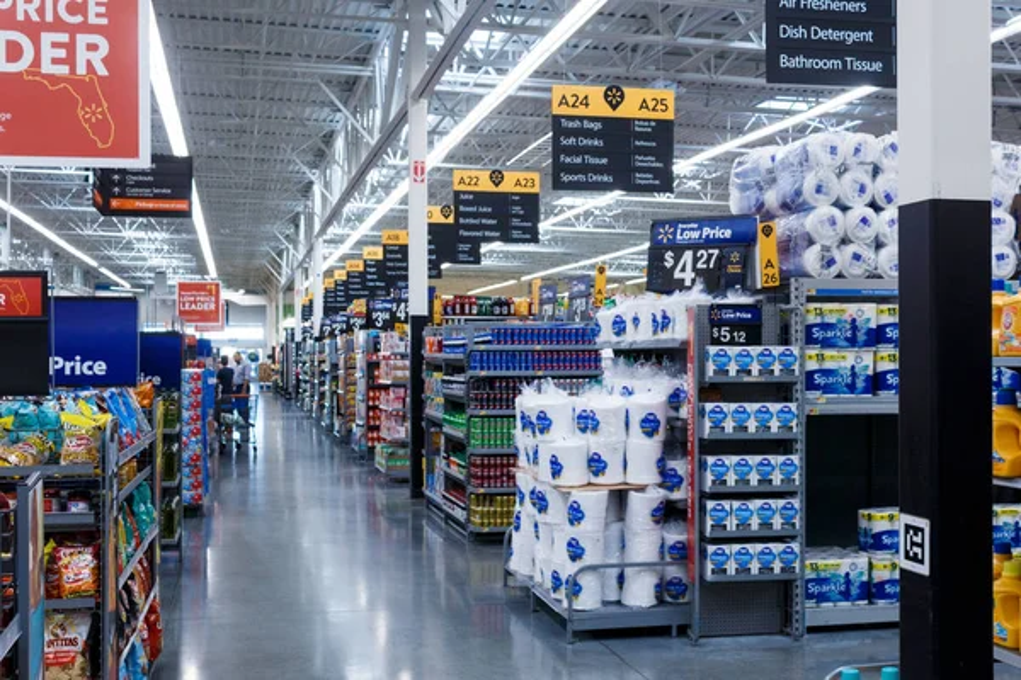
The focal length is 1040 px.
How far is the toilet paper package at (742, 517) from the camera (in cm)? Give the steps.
Edges: (743, 500), (743, 530)
Actual span ≈ 17.5 cm
Apparent span = 530 - 500 = 30 px
Distance from the camera = focal length × actual span / apparent span = 1040 × 17.5 / 30 = 606.7 cm
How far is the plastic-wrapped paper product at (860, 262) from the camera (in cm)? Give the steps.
Edges: (840, 260), (876, 260)
Actual span ≈ 21.3 cm
Apparent span = 876 - 840 = 36 px
Distance from the camera = focal length × actual span / apparent span = 1040 × 21.3 / 36 = 615.3 cm
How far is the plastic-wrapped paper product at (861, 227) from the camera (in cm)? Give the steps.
Edges: (863, 206), (863, 244)
Actual span ≈ 22.1 cm
Apparent span = 244 - 206 = 38 px
Distance from the camera = focal length × actual span / apparent span = 1040 × 22.1 / 38 = 604.8 cm
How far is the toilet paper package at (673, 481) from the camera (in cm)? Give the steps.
Edges: (675, 458), (676, 500)
Actual span ≈ 25.5 cm
Apparent span = √((676 - 675)² + (500 - 458)²) = 42 px
Distance from the camera = focal length × actual span / apparent span = 1040 × 25.5 / 42 = 631.4 cm
